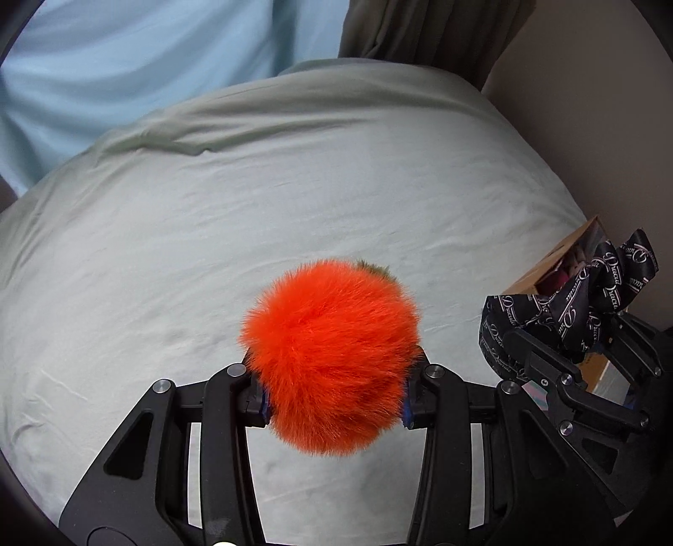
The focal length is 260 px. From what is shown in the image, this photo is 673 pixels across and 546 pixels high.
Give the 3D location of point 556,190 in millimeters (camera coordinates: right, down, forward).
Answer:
(515, -162, 433)

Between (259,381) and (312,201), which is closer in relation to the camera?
(259,381)

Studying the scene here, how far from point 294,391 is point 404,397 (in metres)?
0.03

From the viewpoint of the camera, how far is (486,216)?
359 millimetres

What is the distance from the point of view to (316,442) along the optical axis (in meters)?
0.07

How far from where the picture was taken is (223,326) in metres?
0.24

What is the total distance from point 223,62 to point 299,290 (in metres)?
0.79

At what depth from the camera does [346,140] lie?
0.39m

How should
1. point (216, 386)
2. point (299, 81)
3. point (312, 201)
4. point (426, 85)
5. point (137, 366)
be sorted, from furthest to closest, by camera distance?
point (426, 85), point (299, 81), point (312, 201), point (137, 366), point (216, 386)

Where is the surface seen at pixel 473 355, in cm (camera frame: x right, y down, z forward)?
(16.3, 11.6, 26.5)

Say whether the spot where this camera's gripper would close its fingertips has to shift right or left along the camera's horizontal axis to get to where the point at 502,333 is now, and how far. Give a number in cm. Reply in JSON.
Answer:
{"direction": "right", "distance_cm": 9.7}

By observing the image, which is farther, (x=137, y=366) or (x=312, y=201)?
(x=312, y=201)

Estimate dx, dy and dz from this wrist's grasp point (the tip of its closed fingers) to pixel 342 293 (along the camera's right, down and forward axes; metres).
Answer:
(0.002, -0.025, -0.055)

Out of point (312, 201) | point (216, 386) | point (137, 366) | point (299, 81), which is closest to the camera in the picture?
point (216, 386)

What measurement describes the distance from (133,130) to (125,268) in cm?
27.6

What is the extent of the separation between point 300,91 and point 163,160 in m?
0.26

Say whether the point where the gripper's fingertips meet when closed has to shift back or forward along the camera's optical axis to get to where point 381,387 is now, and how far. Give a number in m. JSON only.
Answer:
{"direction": "back", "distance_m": 0.063}

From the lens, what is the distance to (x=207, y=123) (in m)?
0.34

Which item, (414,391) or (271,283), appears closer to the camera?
(414,391)

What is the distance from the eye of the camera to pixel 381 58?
517 mm

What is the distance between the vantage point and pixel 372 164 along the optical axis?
14.60 inches

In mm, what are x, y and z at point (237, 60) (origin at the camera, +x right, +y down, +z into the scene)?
(-289, -572, 542)

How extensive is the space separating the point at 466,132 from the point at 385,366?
0.56m

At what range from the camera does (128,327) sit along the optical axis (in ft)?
0.72

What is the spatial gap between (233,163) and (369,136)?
0.22m

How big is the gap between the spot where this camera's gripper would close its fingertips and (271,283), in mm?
159

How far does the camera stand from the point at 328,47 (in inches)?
23.60
